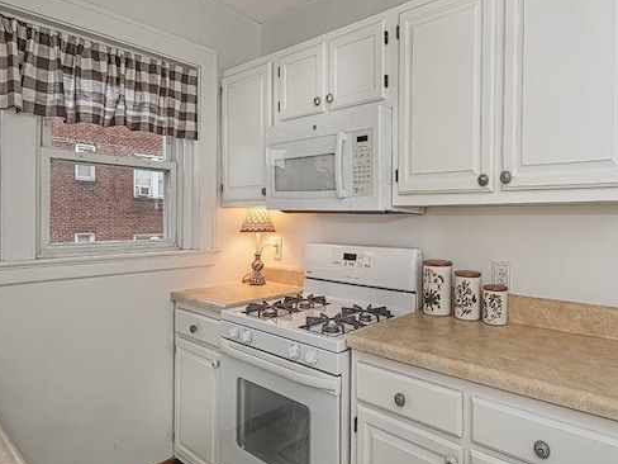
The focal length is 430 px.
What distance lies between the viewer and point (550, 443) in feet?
3.56

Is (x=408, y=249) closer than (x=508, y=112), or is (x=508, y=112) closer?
(x=508, y=112)

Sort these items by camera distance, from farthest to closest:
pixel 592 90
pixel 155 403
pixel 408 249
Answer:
1. pixel 155 403
2. pixel 408 249
3. pixel 592 90

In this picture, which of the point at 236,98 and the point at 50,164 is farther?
the point at 236,98

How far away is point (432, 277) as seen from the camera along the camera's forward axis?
1825mm

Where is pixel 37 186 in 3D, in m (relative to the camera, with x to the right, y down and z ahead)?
(-1.21, -0.21, 2.00)

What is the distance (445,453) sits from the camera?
4.24 feet

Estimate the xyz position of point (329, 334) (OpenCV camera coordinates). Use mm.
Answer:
(81, 375, 1593)

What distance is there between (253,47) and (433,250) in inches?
72.2

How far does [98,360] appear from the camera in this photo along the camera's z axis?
2.19m

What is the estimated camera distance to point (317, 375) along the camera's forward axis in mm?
1584

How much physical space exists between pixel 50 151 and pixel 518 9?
80.9 inches

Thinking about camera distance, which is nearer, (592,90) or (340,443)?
(592,90)

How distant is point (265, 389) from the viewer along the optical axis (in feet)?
6.01

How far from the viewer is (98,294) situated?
2.17 meters

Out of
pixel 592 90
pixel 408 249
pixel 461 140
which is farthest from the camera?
pixel 408 249

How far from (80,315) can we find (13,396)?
0.40m

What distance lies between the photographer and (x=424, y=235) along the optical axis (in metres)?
2.02

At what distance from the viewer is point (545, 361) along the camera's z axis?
1.25 meters

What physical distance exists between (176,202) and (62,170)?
59 centimetres

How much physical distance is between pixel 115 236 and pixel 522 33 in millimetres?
2097

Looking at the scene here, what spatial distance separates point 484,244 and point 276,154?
43.1 inches

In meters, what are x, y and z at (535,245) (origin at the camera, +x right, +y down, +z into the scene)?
(0.92, 0.05, 1.68)
